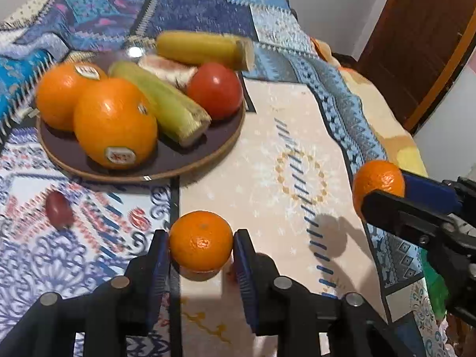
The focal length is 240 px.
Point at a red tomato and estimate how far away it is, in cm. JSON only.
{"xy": [214, 87], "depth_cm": 18.3}
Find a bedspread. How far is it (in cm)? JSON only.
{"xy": [292, 146], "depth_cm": 21.6}
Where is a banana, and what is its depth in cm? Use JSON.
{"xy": [181, 117], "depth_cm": 16.7}
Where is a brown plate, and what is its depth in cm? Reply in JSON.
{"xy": [170, 160], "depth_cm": 17.9}
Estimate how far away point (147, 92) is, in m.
0.18
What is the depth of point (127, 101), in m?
0.14
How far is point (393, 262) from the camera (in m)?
0.16
